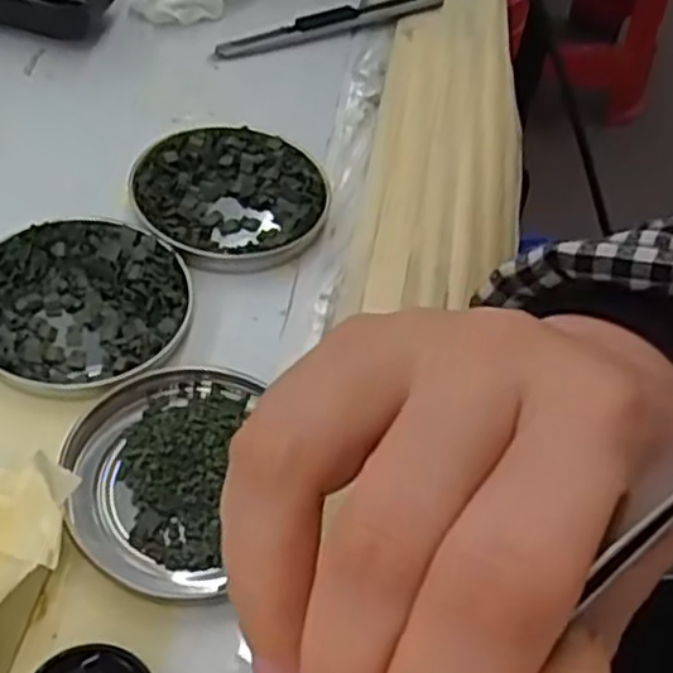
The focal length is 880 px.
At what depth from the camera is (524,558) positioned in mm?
121

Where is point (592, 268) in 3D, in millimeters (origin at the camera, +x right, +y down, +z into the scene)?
(69, -18, 239)

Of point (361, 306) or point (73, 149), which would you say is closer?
point (361, 306)

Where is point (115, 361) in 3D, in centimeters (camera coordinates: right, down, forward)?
(-7.5, 0.9, 29.3)

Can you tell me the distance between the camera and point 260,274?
0.334m

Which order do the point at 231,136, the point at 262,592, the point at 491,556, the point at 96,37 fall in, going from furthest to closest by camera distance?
1. the point at 96,37
2. the point at 231,136
3. the point at 262,592
4. the point at 491,556

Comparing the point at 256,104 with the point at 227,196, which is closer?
the point at 227,196

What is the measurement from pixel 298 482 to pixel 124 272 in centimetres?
19.3

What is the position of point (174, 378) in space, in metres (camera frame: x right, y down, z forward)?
(-0.054, 0.014, 0.290)

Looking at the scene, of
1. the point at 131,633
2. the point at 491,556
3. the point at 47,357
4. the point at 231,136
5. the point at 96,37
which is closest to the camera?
the point at 491,556

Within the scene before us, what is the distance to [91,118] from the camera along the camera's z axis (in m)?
0.394

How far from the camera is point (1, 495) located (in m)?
0.226

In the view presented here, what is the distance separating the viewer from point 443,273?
0.343m

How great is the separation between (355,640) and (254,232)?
23.3cm

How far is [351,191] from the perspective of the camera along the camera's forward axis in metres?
0.370

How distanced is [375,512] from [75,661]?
0.454 feet

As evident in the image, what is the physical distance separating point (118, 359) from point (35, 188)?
0.481ft

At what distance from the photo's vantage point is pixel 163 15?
0.430m

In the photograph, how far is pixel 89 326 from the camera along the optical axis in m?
0.309

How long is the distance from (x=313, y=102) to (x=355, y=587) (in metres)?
0.306

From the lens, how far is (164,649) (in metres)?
0.243

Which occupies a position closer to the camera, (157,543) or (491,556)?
(491,556)

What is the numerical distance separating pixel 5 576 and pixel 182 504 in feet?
0.209
